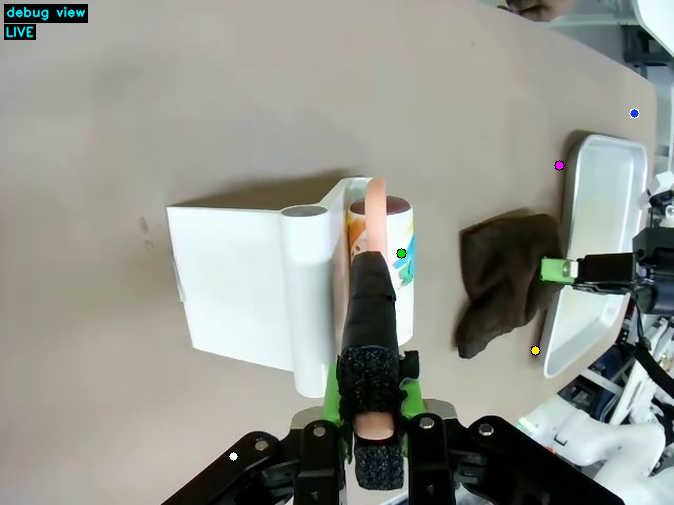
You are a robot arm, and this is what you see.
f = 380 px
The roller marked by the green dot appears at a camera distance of 0.24 m.
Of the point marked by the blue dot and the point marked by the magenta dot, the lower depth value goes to the point marked by the magenta dot.
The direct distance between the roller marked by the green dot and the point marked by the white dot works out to 0.17 m.
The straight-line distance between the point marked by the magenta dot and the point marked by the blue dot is 0.30 m.
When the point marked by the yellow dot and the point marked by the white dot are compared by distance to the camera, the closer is the point marked by the white dot.
